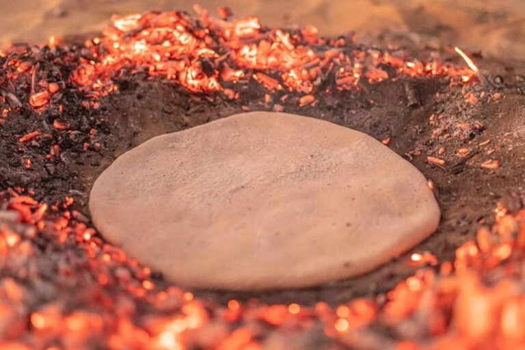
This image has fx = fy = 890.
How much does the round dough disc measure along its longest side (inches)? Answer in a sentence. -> At its longest, the round dough disc measures roughly 12.6 inches.
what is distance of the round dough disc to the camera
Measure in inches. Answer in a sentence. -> Relative to the camera, the round dough disc sits at a depth of 32.4 inches.
